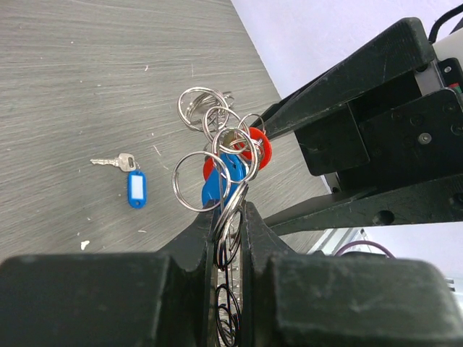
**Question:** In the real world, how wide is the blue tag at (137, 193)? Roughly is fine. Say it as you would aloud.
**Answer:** Twenty-three millimetres.

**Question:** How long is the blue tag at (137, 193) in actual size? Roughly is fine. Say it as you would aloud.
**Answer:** Forty-nine millimetres.

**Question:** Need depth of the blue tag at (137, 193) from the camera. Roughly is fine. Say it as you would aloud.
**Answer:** Three hundred forty-eight millimetres.

